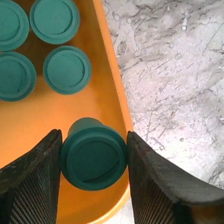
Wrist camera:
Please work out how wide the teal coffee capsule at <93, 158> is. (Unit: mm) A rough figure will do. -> 34
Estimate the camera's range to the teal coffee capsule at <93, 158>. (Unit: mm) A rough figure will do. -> 130
